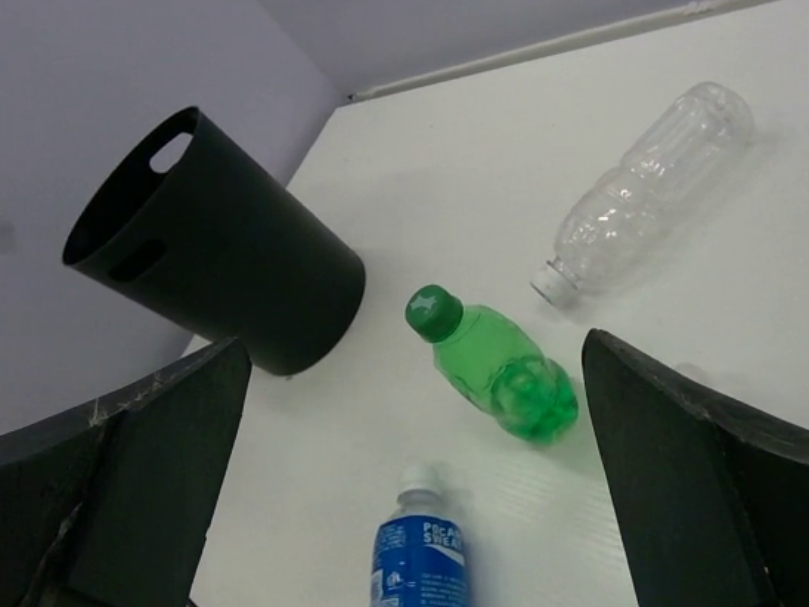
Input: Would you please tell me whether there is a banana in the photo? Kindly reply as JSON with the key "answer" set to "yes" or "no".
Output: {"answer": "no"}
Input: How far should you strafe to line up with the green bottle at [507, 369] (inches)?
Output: Should be 2.0 inches right.
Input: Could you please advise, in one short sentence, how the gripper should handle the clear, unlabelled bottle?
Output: Grip it gently around the middle, as its thin plastic could crush easily.
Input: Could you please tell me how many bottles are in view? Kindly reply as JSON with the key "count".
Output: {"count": 3}
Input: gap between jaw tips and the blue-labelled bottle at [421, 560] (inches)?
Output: The blue-labelled bottle at [421, 560] is 10.8 inches away.
